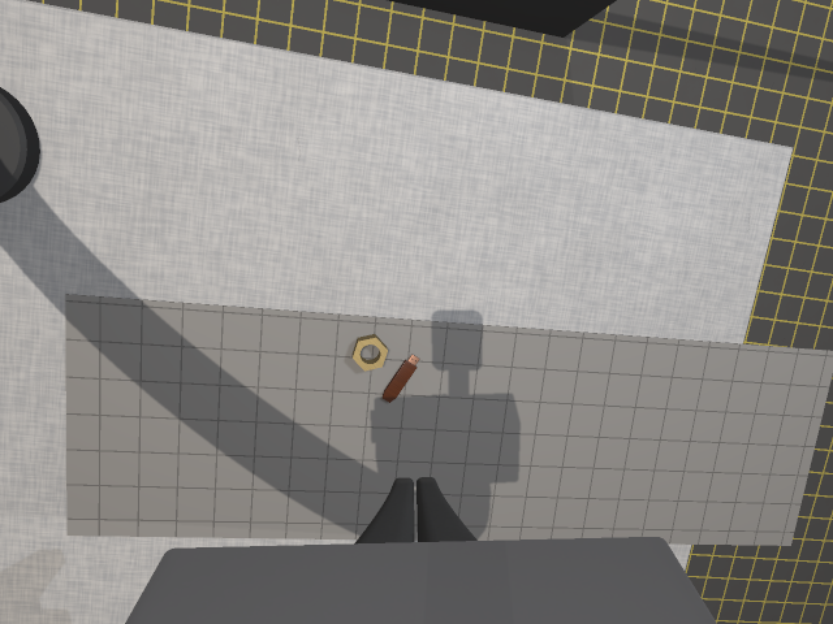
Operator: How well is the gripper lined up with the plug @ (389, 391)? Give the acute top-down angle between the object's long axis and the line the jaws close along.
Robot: roughly 54 deg
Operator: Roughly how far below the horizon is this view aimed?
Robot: roughly 76 deg
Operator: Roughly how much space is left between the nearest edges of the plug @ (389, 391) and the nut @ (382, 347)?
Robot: roughly 1.6 centimetres
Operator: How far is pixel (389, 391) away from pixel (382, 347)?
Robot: roughly 4.2 centimetres
